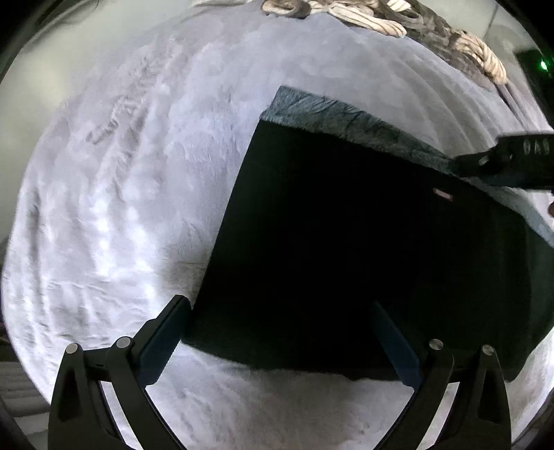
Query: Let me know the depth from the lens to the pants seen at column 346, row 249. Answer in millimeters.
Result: It's about 125 mm away.
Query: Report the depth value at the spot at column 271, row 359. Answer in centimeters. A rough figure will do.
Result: Close to 11 cm.
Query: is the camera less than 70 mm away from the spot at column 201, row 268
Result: No.
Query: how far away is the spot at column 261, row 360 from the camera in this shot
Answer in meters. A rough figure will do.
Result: About 0.11 m from the camera.
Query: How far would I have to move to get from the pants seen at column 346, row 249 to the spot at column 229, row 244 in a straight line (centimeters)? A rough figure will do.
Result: 7 cm
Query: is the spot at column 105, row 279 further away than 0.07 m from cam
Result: Yes.
